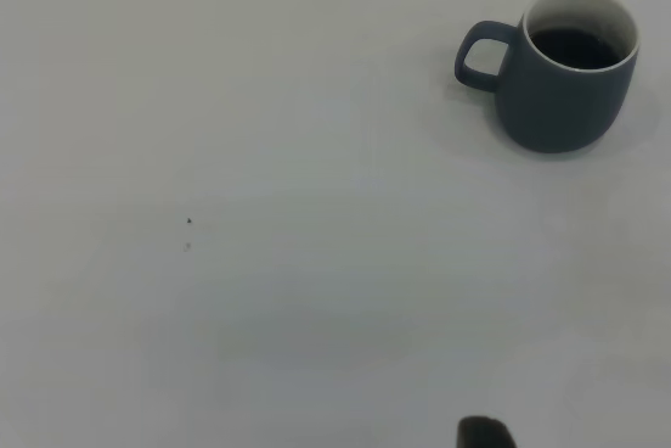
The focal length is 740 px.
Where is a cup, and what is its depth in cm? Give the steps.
Pixel: (564, 84)
Endpoints: (456, 76), (631, 76)
Apparent size = 631 - 456 = 175 px
Real size ≈ 13.0 cm
Depth = focal length · real size / apparent size = 740 · 13.0 / 175 = 55.0 cm
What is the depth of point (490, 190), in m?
0.555
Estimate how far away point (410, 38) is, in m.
0.620
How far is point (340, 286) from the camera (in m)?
0.519
